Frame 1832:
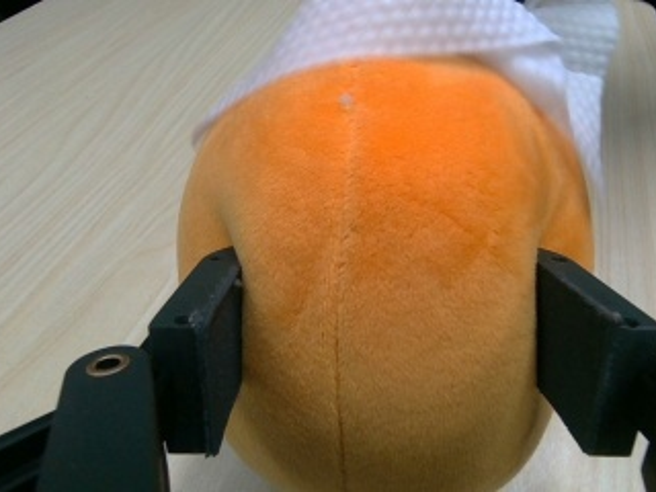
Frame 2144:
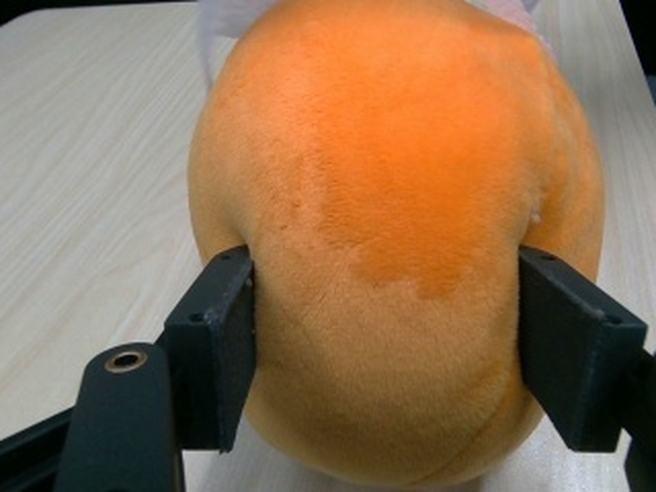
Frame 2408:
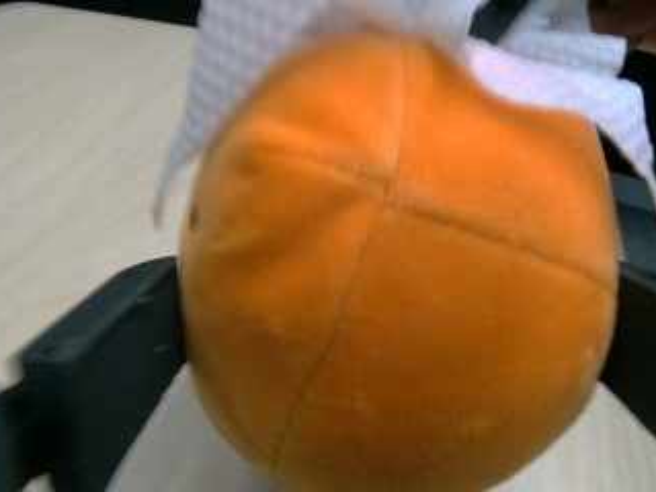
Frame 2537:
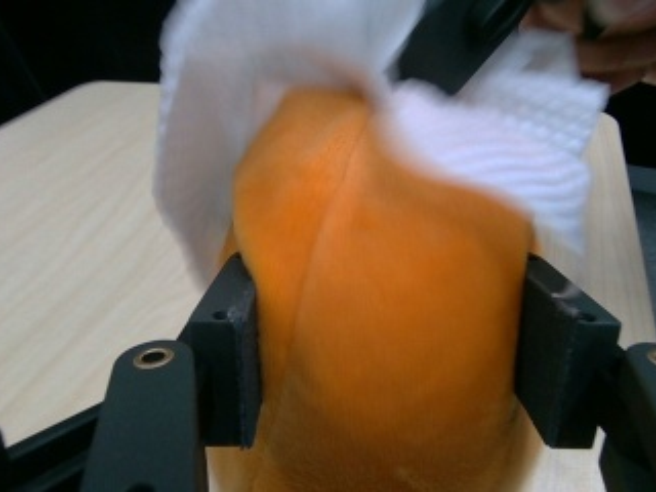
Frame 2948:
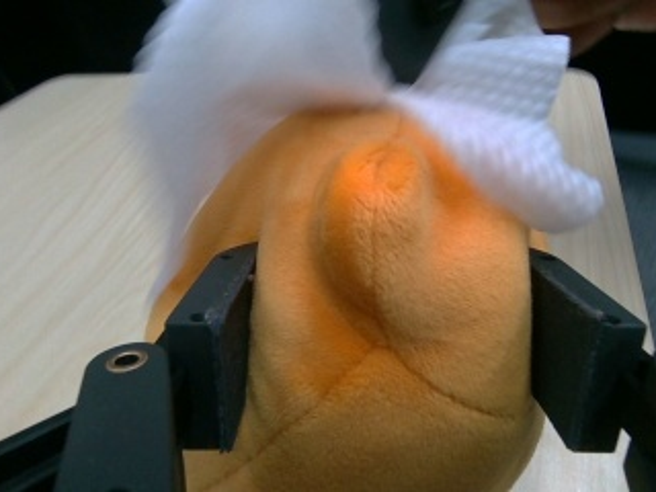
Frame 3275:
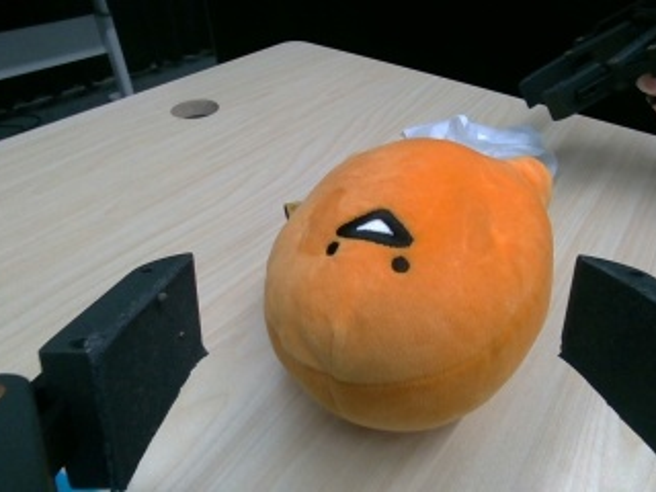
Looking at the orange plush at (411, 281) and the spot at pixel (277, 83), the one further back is the spot at pixel (277, 83).
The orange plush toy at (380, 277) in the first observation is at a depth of 7.3 cm.
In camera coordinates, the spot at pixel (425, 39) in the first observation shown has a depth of 9.3 cm.
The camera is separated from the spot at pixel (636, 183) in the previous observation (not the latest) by 120.9 cm.
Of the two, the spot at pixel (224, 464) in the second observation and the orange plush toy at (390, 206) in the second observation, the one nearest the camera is the orange plush toy at (390, 206) in the second observation.
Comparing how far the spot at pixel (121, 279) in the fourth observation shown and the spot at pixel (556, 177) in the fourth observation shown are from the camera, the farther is the spot at pixel (121, 279) in the fourth observation shown.
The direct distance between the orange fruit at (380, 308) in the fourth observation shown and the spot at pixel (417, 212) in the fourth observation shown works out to 1.9 cm.
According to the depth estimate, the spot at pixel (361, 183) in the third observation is 6.0 cm from the camera.
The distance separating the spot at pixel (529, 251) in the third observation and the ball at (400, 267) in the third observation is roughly 1.9 cm.
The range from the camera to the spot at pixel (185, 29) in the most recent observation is 229.6 cm.
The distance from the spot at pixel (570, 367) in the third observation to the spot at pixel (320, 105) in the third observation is 5.6 cm.
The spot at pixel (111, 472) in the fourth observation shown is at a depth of 4.7 cm.
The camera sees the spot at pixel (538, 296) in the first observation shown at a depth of 8.2 cm.
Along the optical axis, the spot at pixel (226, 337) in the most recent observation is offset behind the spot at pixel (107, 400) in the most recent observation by 18.5 cm.
